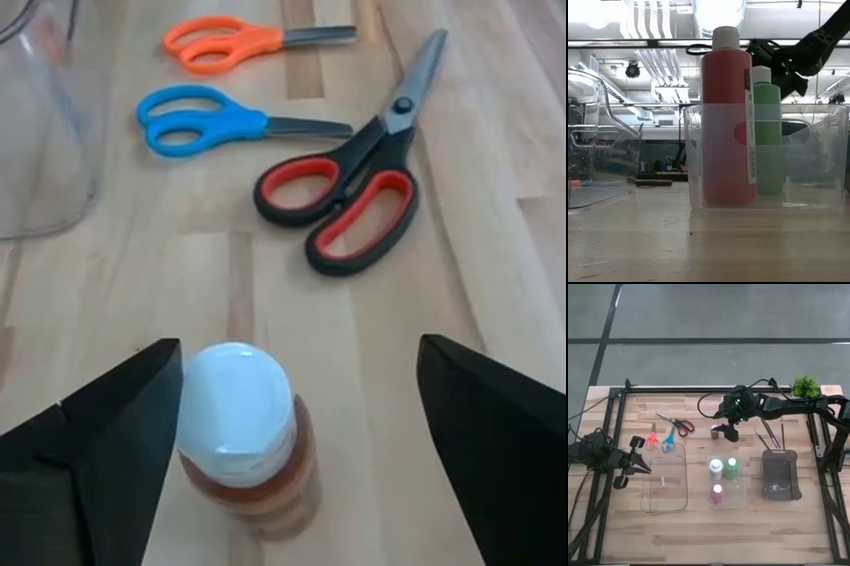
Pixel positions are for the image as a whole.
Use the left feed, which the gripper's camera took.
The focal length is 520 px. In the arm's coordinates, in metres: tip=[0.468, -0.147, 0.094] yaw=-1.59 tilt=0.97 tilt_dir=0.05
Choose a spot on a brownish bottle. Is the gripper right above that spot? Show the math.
Brownish bottle: at (242, 432)
Going straight down, the gripper lands at: (317, 484)
Offset right in the picture ≈ -0.015 m
Offset up in the picture ≈ -0.012 m (as if seen from straight overhead; perspective puts the point's pixel above the landing spot)
Picture right, in the arm's axes = (cos(yaw), sin(yaw)) = (cos(-1.59), sin(-1.59)) = (-0.019, -1.000)
Picture up, in the arm's axes = (-sin(yaw), cos(yaw)) = (1.000, -0.019)
Move = offset right · picture right + offset up · picture up = -0.015 · (-0.019, -1.000) + (-0.012) · (1.000, -0.019) = (-0.012, 0.015) m
Target = tip + move = (0.468, -0.147) + (-0.012, 0.015) = (0.456, -0.132) m
Distance to move = √((-0.012)² + 0.015²) = 0.019 m
Lined up (within 0.02 m)? 0.019 < 0.02, so yes
